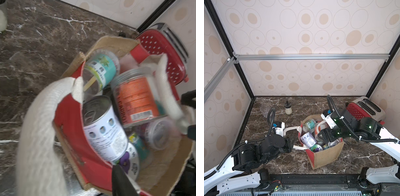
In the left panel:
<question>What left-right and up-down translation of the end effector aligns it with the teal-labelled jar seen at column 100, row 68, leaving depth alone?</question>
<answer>Go 2.4 centimeters right and 3.2 centimeters up.</answer>
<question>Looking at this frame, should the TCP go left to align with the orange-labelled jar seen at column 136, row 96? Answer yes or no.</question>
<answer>no</answer>
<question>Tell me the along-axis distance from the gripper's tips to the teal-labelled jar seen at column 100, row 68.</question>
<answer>Around 16.1 centimeters to go.</answer>
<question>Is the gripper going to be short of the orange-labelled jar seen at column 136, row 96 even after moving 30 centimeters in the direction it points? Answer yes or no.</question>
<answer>no</answer>
